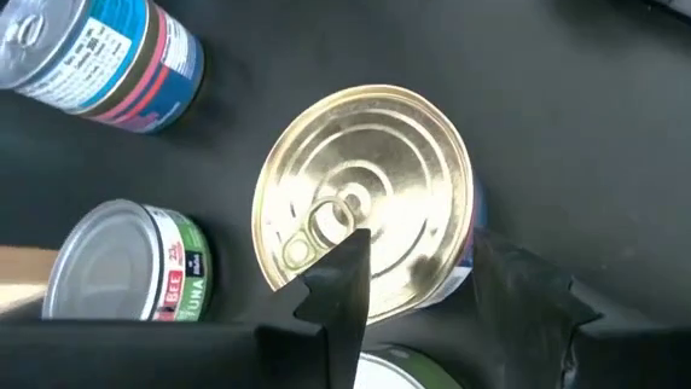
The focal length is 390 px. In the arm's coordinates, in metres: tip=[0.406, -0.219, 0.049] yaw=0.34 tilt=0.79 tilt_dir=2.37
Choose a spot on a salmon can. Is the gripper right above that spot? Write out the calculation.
Salmon can: pixel (100, 57)
Going straight down, the gripper lands at: (440, 249)
Gap right in the image ≈ -0.175 m
Gap up in the image ≈ 0.110 m
Image right, in the arm's axes = (cos(yaw), sin(yaw)) = (cos(0.34), sin(0.34)) = (0.943, 0.333)
Image up, in the arm's axes = (-sin(yaw), cos(yaw)) = (-0.333, 0.943)
Move = gap right · image right + gap up · image up = -0.175 · (0.943, 0.333) + 0.110 · (-0.333, 0.943) = (-0.202, 0.045) m
New position = tip + move = (0.406, -0.219) + (-0.202, 0.045) = (0.204, -0.174) m
Distance to move = √((-0.202)² + 0.045²) = 0.207 m
Lined up (within 0.02 m)? 0.207 ≥ 0.02, so no
